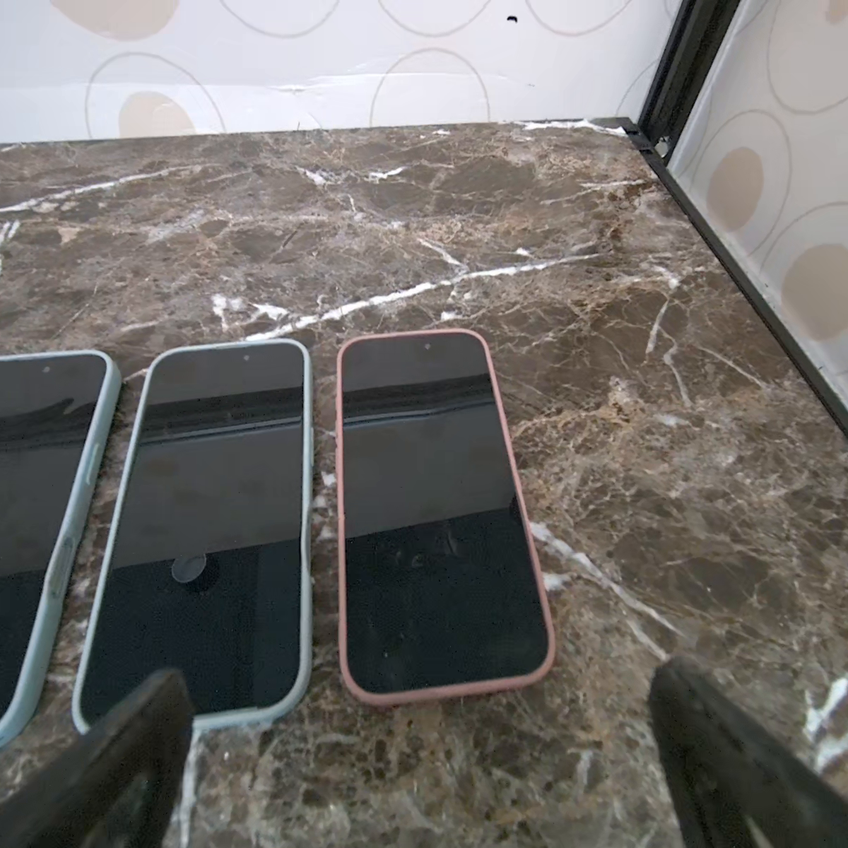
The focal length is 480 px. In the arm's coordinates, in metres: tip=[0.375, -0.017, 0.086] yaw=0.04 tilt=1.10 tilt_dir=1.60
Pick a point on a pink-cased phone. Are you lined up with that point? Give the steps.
Pink-cased phone: at (443, 514)
Going straight down, the gripper lands at: (412, 731)
Offset right in the picture ≈ 0.012 m
Offset up in the picture ≈ 0.066 m
Picture right, in the arm's axes = (cos(yaw), sin(yaw)) = (cos(0.04), sin(0.04)) = (0.999, 0.040)
Picture up, in the arm's axes = (-sin(yaw), cos(yaw)) = (-0.040, 0.999)
Move = offset right × picture right + offset up × picture up = 0.012 × (0.999, 0.040) + 0.066 × (-0.040, 0.999) = (0.009, 0.066) m
Target = tip + move = (0.375, -0.017) + (0.009, 0.066) = (0.384, 0.049) m
Distance to move = √(0.009² + 0.066²) = 0.067 m
Lined up (within 0.02 m)? 0.067 ≥ 0.02, so no
